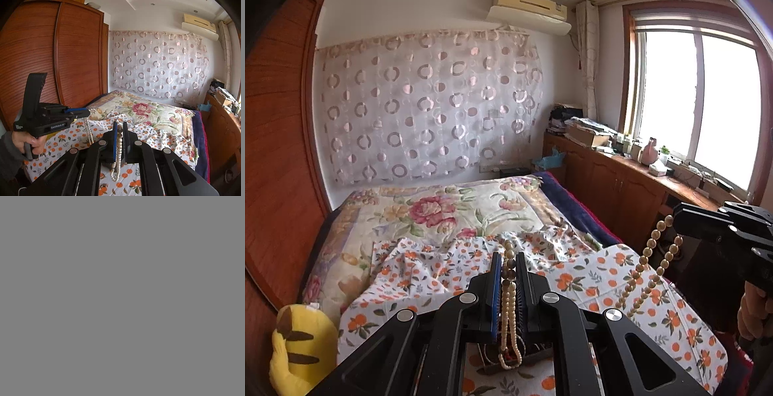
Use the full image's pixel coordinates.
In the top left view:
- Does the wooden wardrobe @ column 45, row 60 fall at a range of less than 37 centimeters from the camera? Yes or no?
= No.
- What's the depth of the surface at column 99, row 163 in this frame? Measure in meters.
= 0.063
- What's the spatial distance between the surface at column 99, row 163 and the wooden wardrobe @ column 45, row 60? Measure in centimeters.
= 99.0
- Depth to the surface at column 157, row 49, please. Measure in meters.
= 1.633
